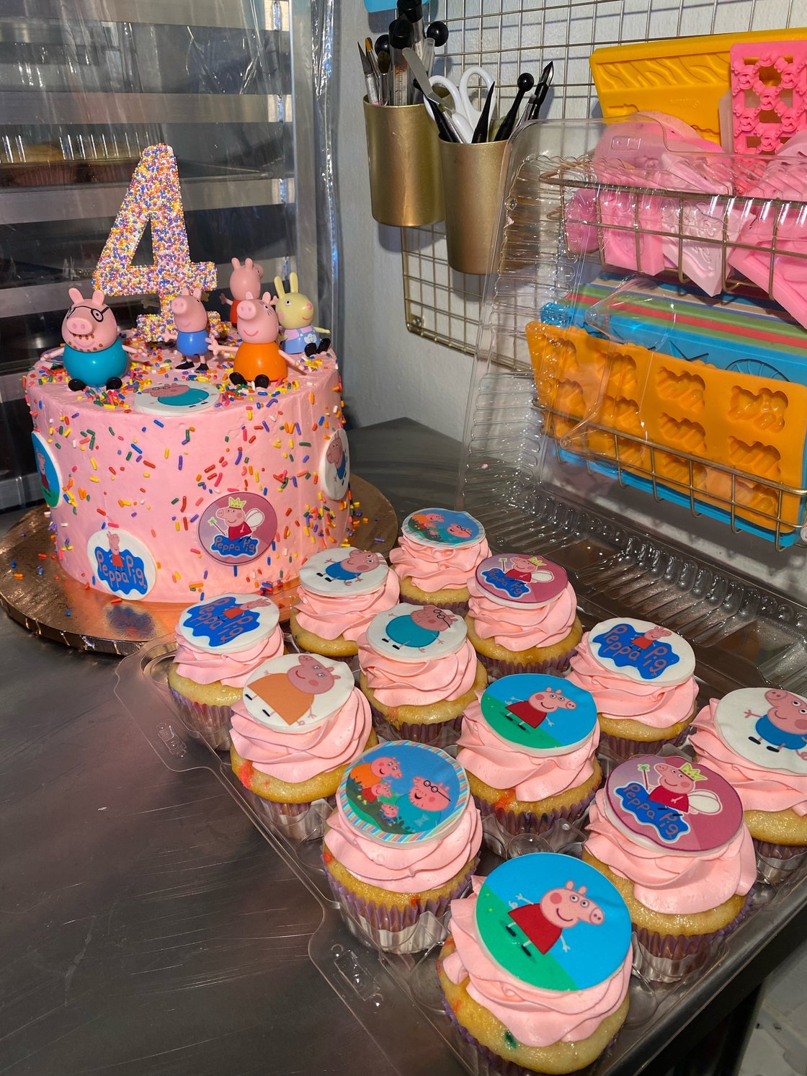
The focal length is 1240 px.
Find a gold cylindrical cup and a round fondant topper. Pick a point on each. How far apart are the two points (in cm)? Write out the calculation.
Gold cylindrical cup: at (403, 165), depth ≈ 80.8 cm
Round fondant topper: at (553, 922), depth ≈ 46.1 cm
Offset across the image ≈ 38.9 cm
Depth offset = 80.8 - 46.1 = 34.7 cm
Straight-line distance = sqrt(offset across the image^2 + depth offset^2) = sqrt(38.9^2 + 34.7^2) = 52.1 cm
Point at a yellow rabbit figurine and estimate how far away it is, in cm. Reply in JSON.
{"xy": [298, 320], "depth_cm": 76.5}
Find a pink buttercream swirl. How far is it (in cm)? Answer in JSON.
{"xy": [523, 997], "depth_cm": 44.5}
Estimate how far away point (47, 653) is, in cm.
70.4
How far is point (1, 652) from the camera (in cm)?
70.6
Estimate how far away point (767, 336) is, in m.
0.555
